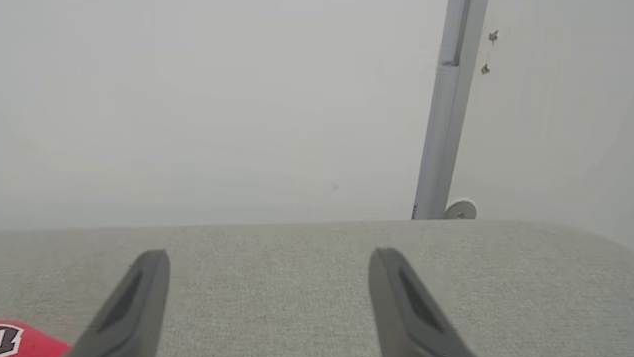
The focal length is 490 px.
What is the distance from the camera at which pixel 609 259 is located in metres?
0.444

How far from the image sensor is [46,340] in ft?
0.817

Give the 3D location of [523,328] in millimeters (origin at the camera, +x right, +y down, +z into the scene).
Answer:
(134, 98, 341)

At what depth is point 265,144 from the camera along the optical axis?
1.885 feet

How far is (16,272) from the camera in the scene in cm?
34.1

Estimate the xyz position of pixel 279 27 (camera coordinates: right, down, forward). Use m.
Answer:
(-0.040, -0.158, 0.519)

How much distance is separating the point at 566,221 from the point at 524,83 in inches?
9.15

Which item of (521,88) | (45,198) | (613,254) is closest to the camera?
(613,254)

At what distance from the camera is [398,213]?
649mm

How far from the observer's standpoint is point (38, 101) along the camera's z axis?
50.0 centimetres

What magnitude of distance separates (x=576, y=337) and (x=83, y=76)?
0.489 m

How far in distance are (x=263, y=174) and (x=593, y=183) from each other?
1.541 ft

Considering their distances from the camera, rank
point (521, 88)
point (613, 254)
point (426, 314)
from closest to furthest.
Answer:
point (426, 314) → point (613, 254) → point (521, 88)

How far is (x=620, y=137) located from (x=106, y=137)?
0.662 meters

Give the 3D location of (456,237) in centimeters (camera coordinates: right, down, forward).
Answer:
(11.8, 5.1, 44.2)

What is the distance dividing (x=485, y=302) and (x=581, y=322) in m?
0.062

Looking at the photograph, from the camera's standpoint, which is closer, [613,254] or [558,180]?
[613,254]

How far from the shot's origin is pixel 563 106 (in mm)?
669

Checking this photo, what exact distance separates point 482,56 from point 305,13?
230 millimetres

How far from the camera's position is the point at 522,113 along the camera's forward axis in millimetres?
662

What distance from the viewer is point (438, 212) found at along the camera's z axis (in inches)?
27.42

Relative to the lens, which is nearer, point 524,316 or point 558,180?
point 524,316

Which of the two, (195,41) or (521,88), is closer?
(195,41)
